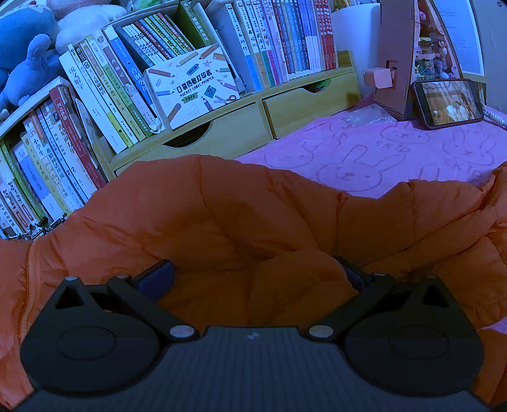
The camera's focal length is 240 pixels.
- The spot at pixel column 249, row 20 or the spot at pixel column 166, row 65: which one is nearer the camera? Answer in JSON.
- {"estimate": "spot at pixel column 166, row 65"}
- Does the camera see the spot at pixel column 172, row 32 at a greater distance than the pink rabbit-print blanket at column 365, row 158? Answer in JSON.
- {"estimate": true}
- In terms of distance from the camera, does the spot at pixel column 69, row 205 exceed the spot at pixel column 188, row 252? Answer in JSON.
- {"estimate": true}
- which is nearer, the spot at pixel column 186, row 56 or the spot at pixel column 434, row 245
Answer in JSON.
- {"estimate": "spot at pixel column 434, row 245"}
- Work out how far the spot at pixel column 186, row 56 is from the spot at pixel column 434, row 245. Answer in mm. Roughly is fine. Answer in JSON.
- {"estimate_mm": 338}
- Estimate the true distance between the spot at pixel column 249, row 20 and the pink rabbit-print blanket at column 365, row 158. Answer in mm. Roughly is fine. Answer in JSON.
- {"estimate_mm": 284}
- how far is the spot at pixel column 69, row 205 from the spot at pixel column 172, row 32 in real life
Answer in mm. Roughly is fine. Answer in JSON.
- {"estimate_mm": 323}
